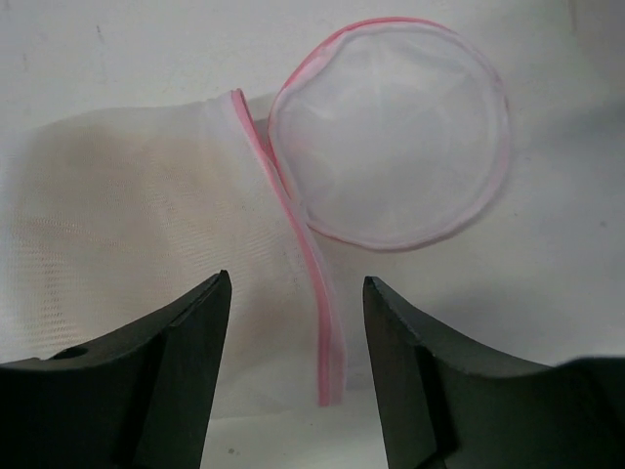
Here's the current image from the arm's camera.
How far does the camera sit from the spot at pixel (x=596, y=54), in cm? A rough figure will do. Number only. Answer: 28
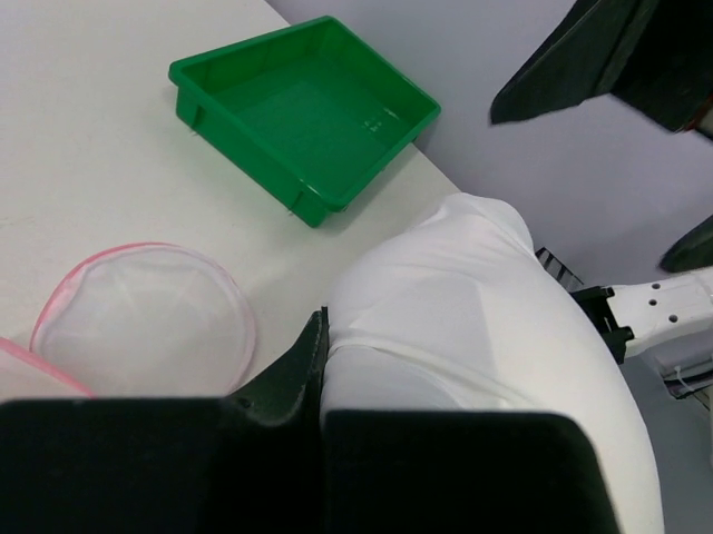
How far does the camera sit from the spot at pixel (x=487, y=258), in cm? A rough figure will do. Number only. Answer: 14
